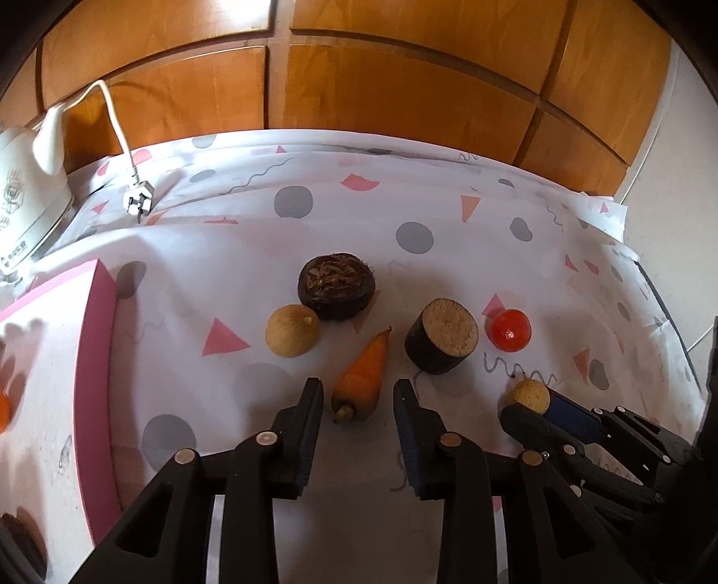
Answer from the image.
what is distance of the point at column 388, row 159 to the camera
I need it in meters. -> 0.282 meters
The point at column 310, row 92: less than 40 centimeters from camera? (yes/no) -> Yes
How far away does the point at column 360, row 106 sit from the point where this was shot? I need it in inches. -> 10.7 inches
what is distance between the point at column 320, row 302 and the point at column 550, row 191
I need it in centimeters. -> 46.6 centimeters
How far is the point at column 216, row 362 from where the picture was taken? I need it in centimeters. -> 12.5 centimeters
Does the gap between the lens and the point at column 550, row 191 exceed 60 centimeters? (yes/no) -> No
